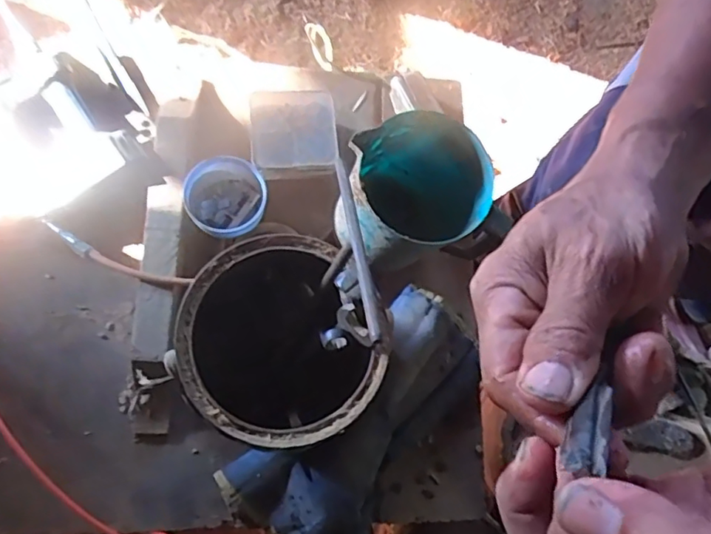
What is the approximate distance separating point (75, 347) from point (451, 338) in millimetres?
461

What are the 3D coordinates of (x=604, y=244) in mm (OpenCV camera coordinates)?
(88, -8, 196)

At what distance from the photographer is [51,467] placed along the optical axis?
0.633m

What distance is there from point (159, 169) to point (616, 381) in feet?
2.042

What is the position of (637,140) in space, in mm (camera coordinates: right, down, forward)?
(122, -55, 242)

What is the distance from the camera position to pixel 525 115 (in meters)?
1.228

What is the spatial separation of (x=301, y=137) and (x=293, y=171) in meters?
0.046

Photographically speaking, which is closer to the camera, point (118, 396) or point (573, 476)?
point (573, 476)

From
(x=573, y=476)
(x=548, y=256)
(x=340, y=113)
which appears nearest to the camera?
(x=573, y=476)

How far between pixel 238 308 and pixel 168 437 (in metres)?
0.172

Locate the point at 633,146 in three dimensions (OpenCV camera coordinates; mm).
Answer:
(118, -51, 238)

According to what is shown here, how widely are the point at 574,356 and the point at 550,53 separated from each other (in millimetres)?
1233

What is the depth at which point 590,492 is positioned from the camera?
0.151m

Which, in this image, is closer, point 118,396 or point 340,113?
point 118,396

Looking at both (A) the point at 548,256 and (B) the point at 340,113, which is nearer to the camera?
(A) the point at 548,256

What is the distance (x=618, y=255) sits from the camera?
195 millimetres

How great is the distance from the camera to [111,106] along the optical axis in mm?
743

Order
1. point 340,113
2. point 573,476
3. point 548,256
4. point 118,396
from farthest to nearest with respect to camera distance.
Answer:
point 340,113, point 118,396, point 548,256, point 573,476

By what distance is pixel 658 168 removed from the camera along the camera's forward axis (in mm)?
232

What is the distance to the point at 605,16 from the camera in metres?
1.265

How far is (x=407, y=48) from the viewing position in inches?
49.18

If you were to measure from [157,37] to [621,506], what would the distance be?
134.8cm

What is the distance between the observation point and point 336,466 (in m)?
0.616
